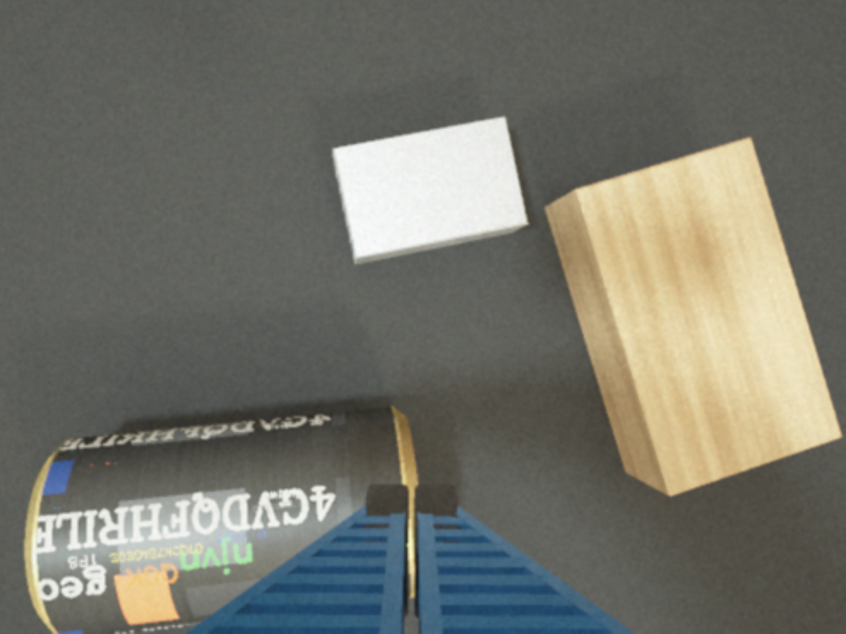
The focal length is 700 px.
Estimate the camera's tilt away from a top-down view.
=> 6 degrees
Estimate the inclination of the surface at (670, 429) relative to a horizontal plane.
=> 0 degrees
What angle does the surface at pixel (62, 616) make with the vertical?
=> 59 degrees
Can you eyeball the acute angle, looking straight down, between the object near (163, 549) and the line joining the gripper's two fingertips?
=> 5 degrees
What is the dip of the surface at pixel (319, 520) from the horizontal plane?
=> 8 degrees
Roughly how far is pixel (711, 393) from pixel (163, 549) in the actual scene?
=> 0.194 m
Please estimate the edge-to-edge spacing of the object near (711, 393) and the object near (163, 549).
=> 0.082 m
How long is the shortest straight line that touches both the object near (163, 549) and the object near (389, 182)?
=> 0.055 m
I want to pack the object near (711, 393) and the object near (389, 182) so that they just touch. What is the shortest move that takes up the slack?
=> 0.016 m
